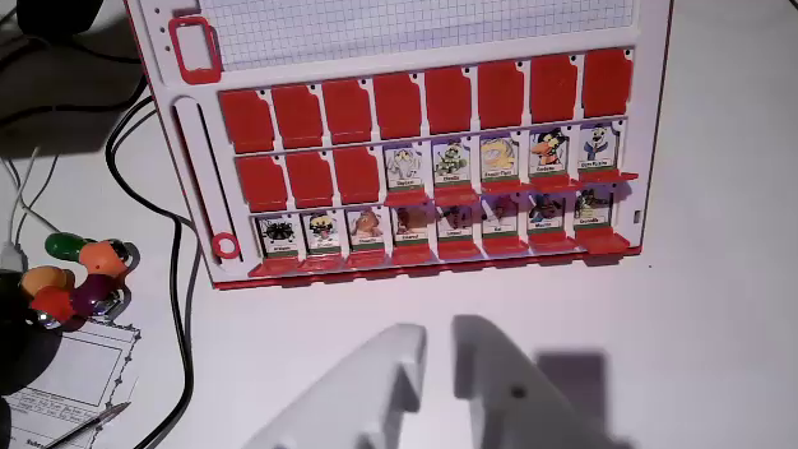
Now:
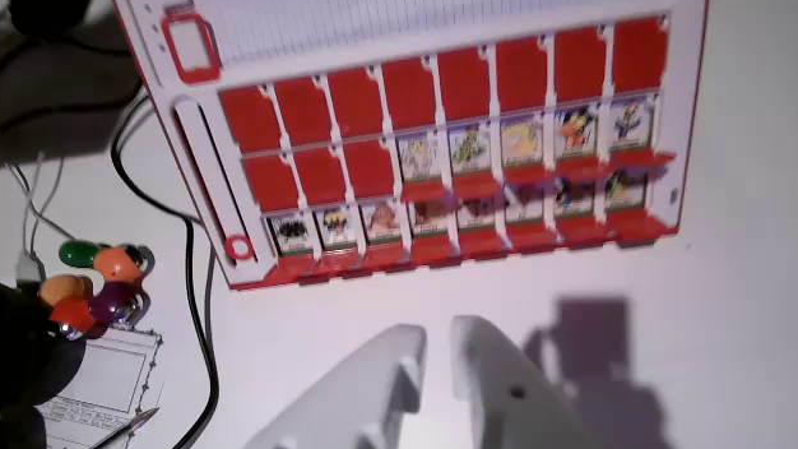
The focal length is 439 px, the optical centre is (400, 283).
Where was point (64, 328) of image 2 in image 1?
[42, 317]
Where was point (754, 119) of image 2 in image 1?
[713, 152]
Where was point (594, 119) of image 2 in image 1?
[566, 139]
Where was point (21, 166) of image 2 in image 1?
[14, 161]
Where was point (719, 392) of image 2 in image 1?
[681, 401]
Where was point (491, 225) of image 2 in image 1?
[469, 236]
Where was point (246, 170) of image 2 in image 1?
[239, 169]
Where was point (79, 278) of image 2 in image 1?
[62, 270]
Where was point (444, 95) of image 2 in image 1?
[429, 109]
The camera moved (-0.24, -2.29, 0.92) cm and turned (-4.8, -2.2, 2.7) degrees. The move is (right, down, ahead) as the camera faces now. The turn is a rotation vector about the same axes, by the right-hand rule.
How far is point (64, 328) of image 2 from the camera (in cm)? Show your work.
Same point in image 1: (42, 317)
Lens distortion: small
With the camera's turn undone = (42, 317) rotated by (4.8, 2.2, -2.7) degrees = (72, 296)
Shift in y = 296 − 328 = -32 px
Pixels from centre = 296 − 283 = 13 px
Depth = (focal length × move down − pixels from centre × move ahead) / shift = (439 × (-2.29) − 13 × 0.92) / (-32) = (-1005.31 − 11.96) / (-32) = -1017.27 / (-32) = 31.8 cm
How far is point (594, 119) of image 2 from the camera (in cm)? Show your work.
Same point in image 1: (566, 139)
Lens distortion: small
With the camera's turn undone = (566, 139) rotated by (4.8, 2.2, -2.7) degrees = (583, 86)
Shift in y = 86 − 119 = -33 px
Pixels from centre = 86 − 283 = -197 px
Depth = (focal length × move down − pixels from centre × move ahead) / shift = (439 × (-2.29) − (-197) × 0.92) / (-33) = (-1005.31 − (-181.24)) / (-33) = -824.07 / (-33) = 25.0 cm
